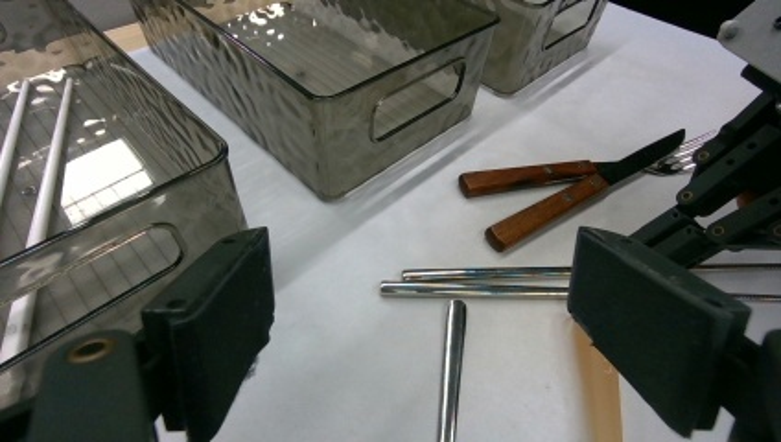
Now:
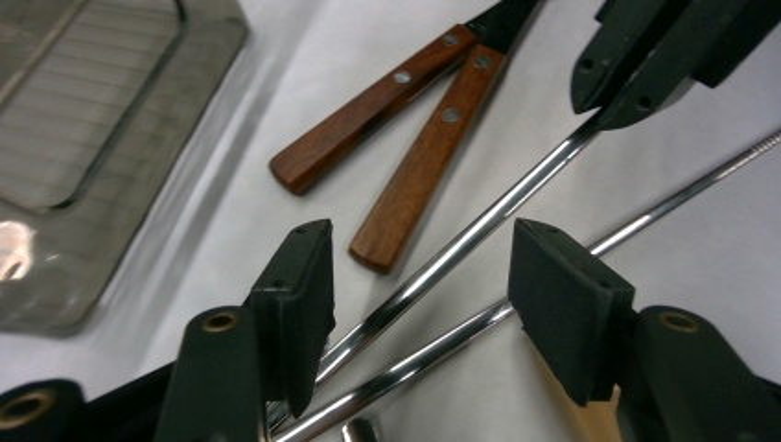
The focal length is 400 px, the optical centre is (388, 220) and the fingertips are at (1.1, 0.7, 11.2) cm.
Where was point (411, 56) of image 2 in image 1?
[556, 163]
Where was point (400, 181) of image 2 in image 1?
[527, 213]
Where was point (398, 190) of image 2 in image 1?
[525, 216]
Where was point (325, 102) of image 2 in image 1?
[498, 162]
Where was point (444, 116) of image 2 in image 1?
[563, 196]
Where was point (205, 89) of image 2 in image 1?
[437, 129]
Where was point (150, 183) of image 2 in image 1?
[390, 156]
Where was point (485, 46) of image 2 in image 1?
[600, 176]
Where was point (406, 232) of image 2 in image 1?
[521, 234]
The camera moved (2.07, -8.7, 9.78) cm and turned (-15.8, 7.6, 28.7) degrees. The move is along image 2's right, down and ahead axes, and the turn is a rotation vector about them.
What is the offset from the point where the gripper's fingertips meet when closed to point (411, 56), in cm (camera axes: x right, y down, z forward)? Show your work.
Same point in image 1: (556, 163)
Lens distortion: small
With the camera's turn undone = (556, 163) rotated by (15.8, -7.6, -28.7) degrees = (434, -16)
Shift in y = -16 − 56 = -72 px
Pixels from centre = -16 − 220 = -236 px
Depth = (focal length × move down − pixels from centre × move ahead) ÷ shift = (400 × (-8.7) − (-236) × 9.78) ÷ (-72) = (-3480 − (-2308.08)) ÷ (-72) = -1171.92 ÷ (-72) = 16.3 cm
Right of the camera = (x − centre x) × depth ÷ focal length = (411 − 388) × 16.3 ÷ 400 = 0.9 cm
Down from the camera = (y − centre y) × depth ÷ focal length = (56 − 220) × 16.3 ÷ 400 = -6.7 cm
Offset = (right, down, depth) − fingertips = (0.9, -6.7, 16.3) − (1.1, 0.7, 11.2) = (-0.2, -7.4, 5.1) cm
Between the fingers? no
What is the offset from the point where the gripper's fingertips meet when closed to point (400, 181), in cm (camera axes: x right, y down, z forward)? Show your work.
Same point in image 1: (527, 213)
Lens distortion: small
With the camera's turn undone = (527, 213) rotated by (15.8, -7.6, -28.7) degrees = (430, 50)
Shift in y = 50 − 181 = -131 px
Pixels from centre = 50 − 220 = -170 px
Depth = (focal length × move down − pixels from centre × move ahead) ÷ shift = (400 × (-8.7) − (-170) × 9.78) ÷ (-131) = (-3480 − (-1662.6)) ÷ (-131) = -1817.4 ÷ (-131) = 13.9 cm
Right of the camera = (x − centre x) × depth ÷ focal length = (400 − 388) × 13.9 ÷ 400 = 0.4 cm
Down from the camera = (y − centre y) × depth ÷ focal length = (181 − 220) × 13.9 ÷ 400 = -1.4 cm
Offset = (right, down, depth) − fingertips = (0.4, -1.4, 13.9) − (1.1, 0.7, 11.2) = (-0.7, -2.1, 2.7) cm
Between the fingers? no
